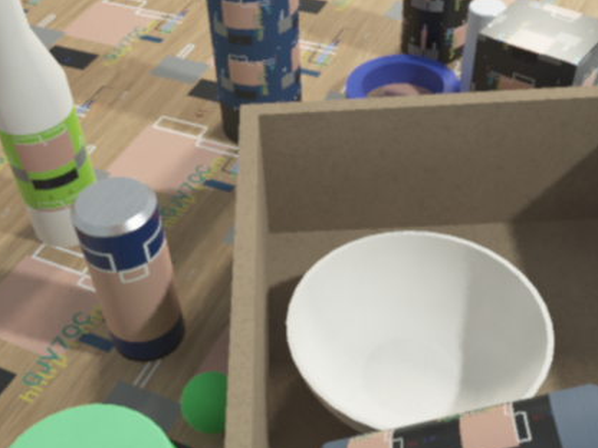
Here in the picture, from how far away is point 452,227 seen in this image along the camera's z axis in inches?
25.01

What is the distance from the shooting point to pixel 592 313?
567 mm

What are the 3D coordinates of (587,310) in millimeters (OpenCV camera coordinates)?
(205, 62, 569)

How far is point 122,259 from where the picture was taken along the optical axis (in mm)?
475

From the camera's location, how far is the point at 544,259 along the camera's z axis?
0.607 meters

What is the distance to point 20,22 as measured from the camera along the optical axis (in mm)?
527

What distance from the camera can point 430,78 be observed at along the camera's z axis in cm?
76.7

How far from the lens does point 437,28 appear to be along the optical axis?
30.33 inches

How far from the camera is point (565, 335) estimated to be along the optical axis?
55.4 centimetres

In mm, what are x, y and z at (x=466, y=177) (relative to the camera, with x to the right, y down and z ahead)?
(126, -35, 603)

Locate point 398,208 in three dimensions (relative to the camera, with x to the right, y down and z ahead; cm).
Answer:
(7.8, -1.2, 62.3)

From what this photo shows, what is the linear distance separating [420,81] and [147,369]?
1.313ft

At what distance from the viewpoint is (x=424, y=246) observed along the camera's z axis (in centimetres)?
55.0
